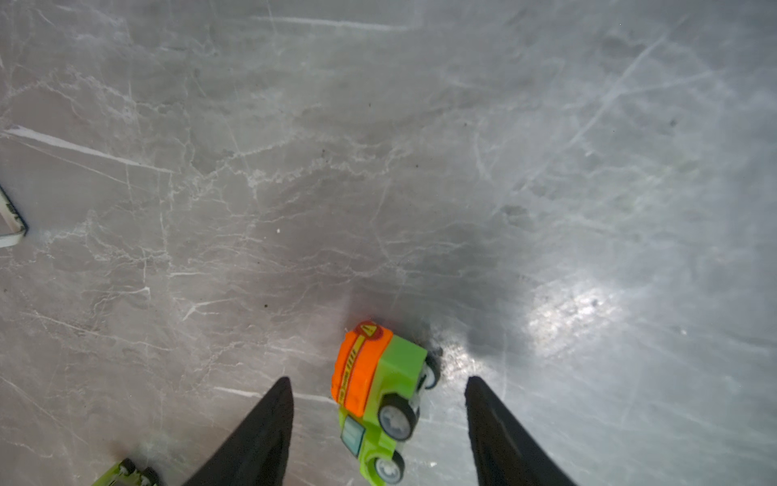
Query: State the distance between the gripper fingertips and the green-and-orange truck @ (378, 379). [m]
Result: roughly 0.004 meters
